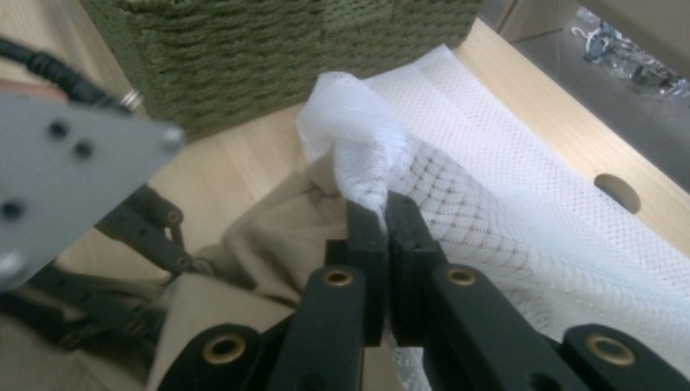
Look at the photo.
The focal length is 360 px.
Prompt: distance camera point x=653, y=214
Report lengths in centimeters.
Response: 35.1 cm

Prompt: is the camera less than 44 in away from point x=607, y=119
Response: no

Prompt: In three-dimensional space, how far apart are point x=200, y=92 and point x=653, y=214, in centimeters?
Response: 43.7 cm

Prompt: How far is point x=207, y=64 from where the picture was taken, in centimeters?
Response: 25.4 cm

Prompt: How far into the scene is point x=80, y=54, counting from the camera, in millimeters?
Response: 329 mm

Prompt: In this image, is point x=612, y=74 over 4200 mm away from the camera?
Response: no

